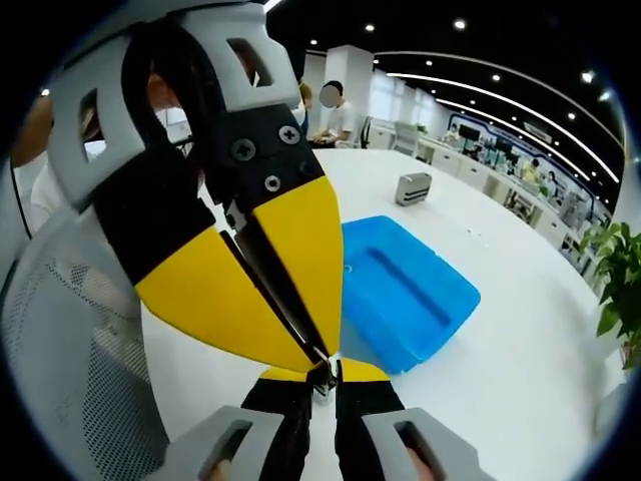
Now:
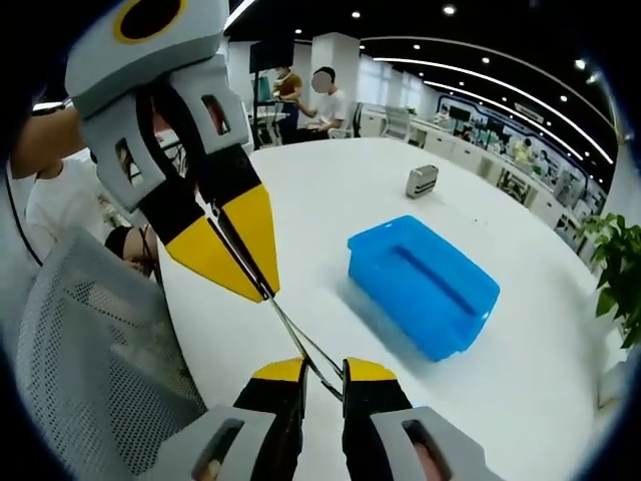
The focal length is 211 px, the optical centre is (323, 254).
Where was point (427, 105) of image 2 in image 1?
[438, 124]
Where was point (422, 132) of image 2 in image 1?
[430, 150]
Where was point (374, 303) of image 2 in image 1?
hidden
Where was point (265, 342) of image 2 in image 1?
hidden
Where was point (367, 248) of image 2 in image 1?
hidden
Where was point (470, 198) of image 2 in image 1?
[466, 211]
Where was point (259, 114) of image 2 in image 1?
hidden
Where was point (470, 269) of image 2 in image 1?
[447, 273]
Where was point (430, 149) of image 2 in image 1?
[436, 166]
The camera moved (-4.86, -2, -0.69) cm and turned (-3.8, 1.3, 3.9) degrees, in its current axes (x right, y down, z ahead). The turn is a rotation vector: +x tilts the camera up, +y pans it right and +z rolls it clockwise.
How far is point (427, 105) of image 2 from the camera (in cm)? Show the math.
Same point in image 1: (438, 124)
Lens distortion: too large to triangulate
Depth: about 460.7 cm
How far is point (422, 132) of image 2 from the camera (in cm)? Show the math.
Same point in image 1: (430, 150)
Lens distortion: too large to triangulate
Depth: about 240.1 cm
